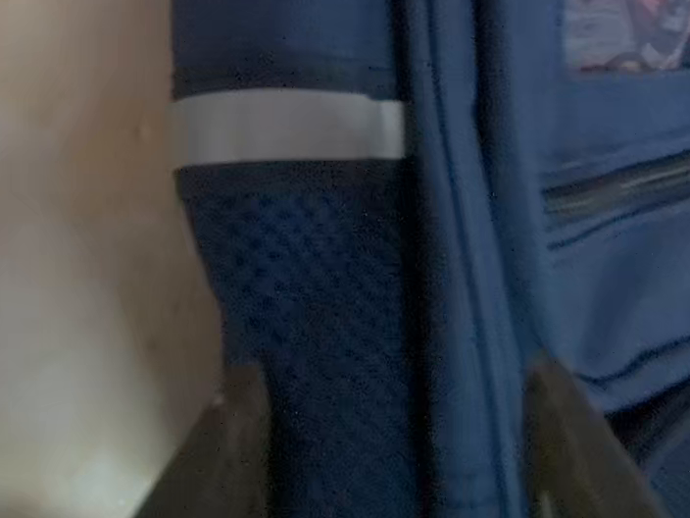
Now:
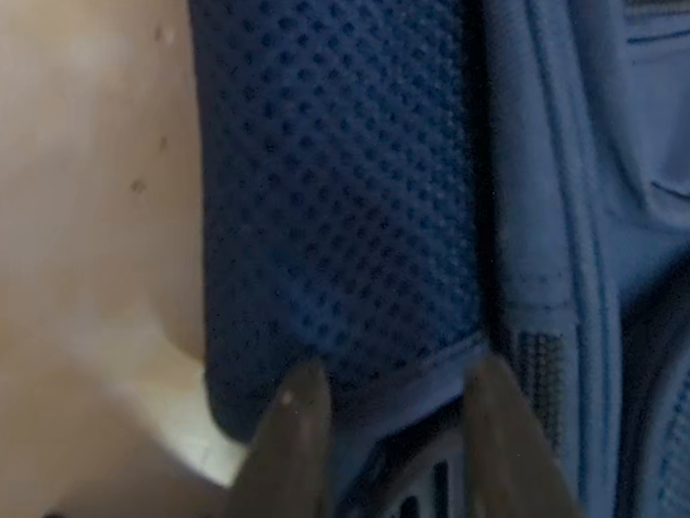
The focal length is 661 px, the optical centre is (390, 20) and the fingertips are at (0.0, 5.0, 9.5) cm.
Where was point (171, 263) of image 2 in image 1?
[175, 418]
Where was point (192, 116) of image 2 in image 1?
[201, 279]
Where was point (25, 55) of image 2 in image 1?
[68, 233]
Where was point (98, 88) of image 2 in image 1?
[125, 259]
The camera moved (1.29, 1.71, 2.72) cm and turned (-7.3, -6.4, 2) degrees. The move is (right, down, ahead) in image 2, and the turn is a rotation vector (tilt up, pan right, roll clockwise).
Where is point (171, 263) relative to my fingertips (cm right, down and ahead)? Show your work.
In image 1: (175, 418)
Lens distortion: small
With the camera's turn undone = (175, 418) rotated by (7.3, 6.4, -2) degrees = (276, 307)
Parallax in x = 276 - 171 = 105 px
Pixels from centre = 276 - 390 = -114 px
Depth = (focal length · move right - pixels from centre · move ahead) / parallax = (661 · 1.29 - (-114) · 2.72) / 105 = (852.69 - (-310.08)) / 105 = 1162.77 / 105 = 11.1 cm
Right of the camera ≈ -3.7 cm
Down from the camera ≈ 3.8 cm
Offset = (right, down, depth) - fingertips = (-3.7, 3.8, 11.1) - (0.0, 5.0, 9.5) = (-3.7, -1.2, 1.6) cm
Between the fingers? no
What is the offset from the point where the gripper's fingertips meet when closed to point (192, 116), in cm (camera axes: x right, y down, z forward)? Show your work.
In image 1: (201, 279)
Lens distortion: small
With the camera's turn undone = (201, 279) rotated by (7.3, 6.4, -2) degrees = (292, 186)
Parallax in x = 292 - 192 = 100 px
Pixels from centre = 292 - 390 = -98 px
Depth = (focal length · move right - pixels from centre · move ahead) / parallax = (661 · 1.29 - (-98) · 2.72) / 100 = (852.69 - (-266.56)) / 100 = 1119.25 / 100 = 11.2 cm
Right of the camera = (x - centre x) · depth / focal length = (192 - 390) · 11.2 / 661 = -3.4 cm
Down from the camera = (y - centre y) · depth / focal length = (116 - 20) · 11.2 / 661 = 1.6 cm
Offset = (right, down, depth) - fingertips = (-3.4, 1.6, 11.2) - (0.0, 5.0, 9.5) = (-3.4, -3.4, 1.7) cm
Between the fingers? no
